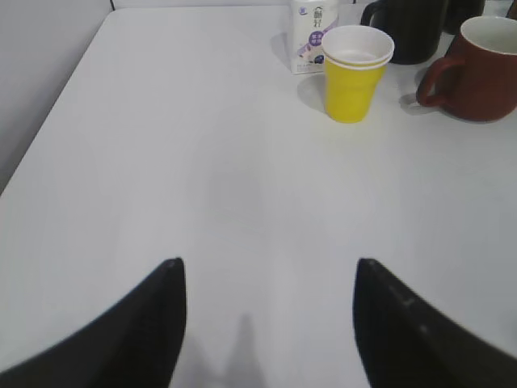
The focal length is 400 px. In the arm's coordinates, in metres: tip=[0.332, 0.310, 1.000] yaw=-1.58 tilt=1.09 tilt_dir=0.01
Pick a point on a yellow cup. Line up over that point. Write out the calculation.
Yellow cup: at (358, 52)
Spot straight below the gripper: below the picture
Gap right in the picture ~ 0.098 m
Gap up in the picture ~ 0.335 m
Picture right, in the arm's axes = (cos(yaw), sin(yaw)) = (cos(-1.58), sin(-1.58)) = (-0.009, -1.000)
Picture up, in the arm's axes = (-sin(yaw), cos(yaw)) = (1.000, -0.009)
Move = gap right * picture right + gap up * picture up = 0.098 * (-0.009, -1.000) + 0.335 * (1.000, -0.009) = (0.334, -0.101) m
New position = tip + move = (0.332, 0.310) + (0.334, -0.101) = (0.666, 0.209) m
Distance to move = sqrt(0.334**2 + (-0.101)**2) = 0.349 m
Lined up before the move (within 0.02 m)? 0.349 >= 0.02, so no
